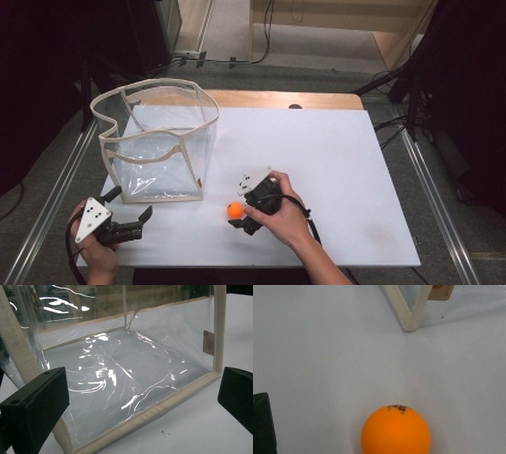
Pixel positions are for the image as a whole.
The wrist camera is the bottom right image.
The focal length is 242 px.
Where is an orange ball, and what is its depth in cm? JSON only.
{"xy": [396, 440], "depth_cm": 12.7}
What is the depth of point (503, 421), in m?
0.17
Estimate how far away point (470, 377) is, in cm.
17.9
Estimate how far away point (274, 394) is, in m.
0.18
